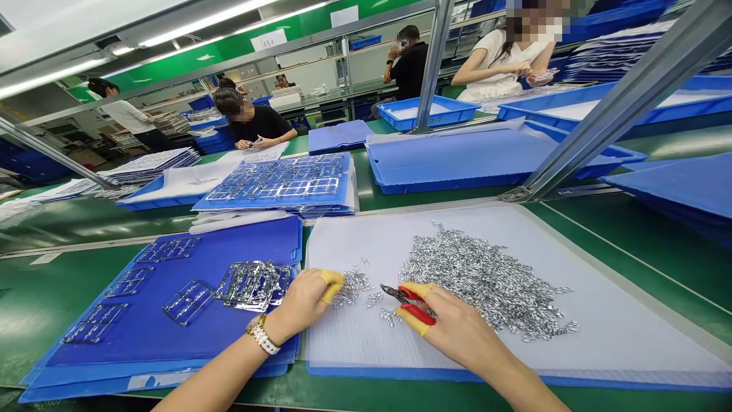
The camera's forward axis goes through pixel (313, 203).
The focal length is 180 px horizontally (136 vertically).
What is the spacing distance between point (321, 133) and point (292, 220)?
888 mm

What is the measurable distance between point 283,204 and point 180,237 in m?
0.37

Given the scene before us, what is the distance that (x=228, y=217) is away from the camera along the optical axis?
1.947ft

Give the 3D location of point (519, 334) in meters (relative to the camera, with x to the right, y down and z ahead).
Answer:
(0.296, 0.251, 0.256)

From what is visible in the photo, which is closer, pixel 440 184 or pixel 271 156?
pixel 440 184

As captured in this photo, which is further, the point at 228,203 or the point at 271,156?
the point at 271,156

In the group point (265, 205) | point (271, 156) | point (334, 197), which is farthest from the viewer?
point (271, 156)

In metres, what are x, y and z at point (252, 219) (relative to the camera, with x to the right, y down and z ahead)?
(-0.196, 0.067, 0.557)

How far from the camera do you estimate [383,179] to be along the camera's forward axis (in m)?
0.52

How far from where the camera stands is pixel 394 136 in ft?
2.45

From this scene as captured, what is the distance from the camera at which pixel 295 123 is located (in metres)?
3.56

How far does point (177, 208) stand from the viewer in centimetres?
113.8

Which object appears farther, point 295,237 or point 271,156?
point 271,156

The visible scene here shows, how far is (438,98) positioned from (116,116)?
3.17 meters

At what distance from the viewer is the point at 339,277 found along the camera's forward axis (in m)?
0.30

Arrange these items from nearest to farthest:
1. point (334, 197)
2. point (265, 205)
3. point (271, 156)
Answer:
point (334, 197)
point (265, 205)
point (271, 156)

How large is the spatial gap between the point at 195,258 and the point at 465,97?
187.9cm

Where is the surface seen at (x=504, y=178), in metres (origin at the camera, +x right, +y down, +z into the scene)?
(0.503, -0.085, 0.471)

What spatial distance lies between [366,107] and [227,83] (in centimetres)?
242.2

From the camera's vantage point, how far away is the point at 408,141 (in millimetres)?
692

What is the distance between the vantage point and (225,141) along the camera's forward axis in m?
2.56

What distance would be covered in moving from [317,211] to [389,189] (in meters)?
0.26

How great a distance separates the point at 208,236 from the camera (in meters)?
0.55
